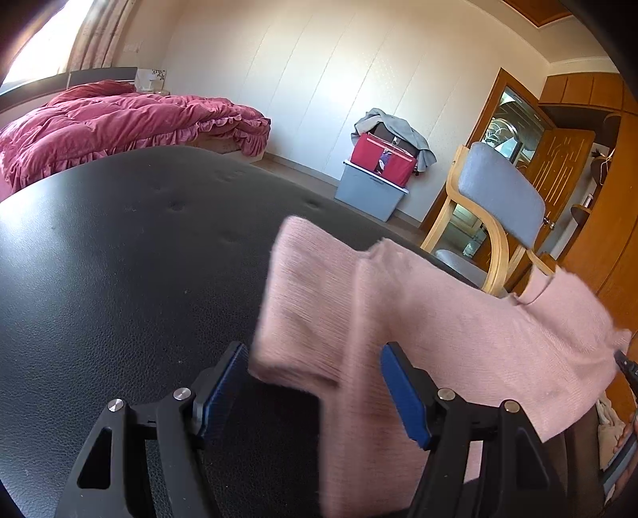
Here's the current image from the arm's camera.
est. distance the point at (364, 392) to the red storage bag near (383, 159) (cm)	197
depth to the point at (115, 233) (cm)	17
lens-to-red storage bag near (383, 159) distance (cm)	174
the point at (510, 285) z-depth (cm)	157
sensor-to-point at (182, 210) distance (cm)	24
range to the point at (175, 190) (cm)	27
